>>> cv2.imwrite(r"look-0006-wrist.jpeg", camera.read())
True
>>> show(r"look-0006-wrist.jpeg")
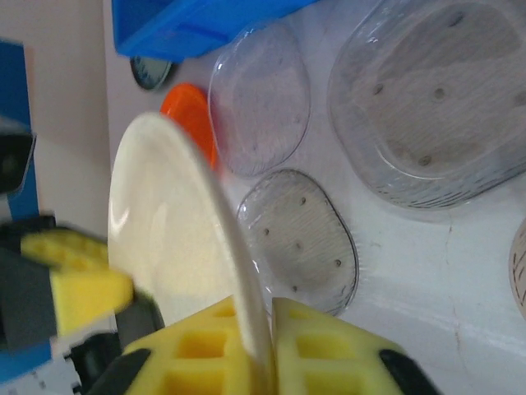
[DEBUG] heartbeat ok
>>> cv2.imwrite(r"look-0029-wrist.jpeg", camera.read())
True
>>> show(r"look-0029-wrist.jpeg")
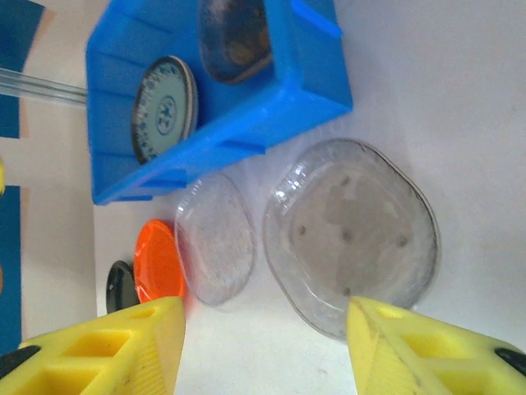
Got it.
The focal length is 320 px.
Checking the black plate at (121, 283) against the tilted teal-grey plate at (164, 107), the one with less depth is the tilted teal-grey plate.
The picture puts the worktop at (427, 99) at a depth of 220 mm.
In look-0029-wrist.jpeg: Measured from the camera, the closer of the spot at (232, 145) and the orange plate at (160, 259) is the spot at (232, 145).
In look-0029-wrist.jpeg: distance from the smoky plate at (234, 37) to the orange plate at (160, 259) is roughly 321 mm
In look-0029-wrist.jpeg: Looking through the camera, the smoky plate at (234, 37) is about 344 mm away.
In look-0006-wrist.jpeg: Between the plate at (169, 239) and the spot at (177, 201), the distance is 22 mm.
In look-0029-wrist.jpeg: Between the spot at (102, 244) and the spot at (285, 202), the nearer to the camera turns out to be the spot at (285, 202).
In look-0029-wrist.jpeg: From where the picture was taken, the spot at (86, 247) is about 771 mm away.
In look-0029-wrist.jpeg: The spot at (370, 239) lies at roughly 248 mm from the camera.
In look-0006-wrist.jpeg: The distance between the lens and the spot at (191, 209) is 139 mm.
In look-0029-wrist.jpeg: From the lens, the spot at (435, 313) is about 214 mm away.
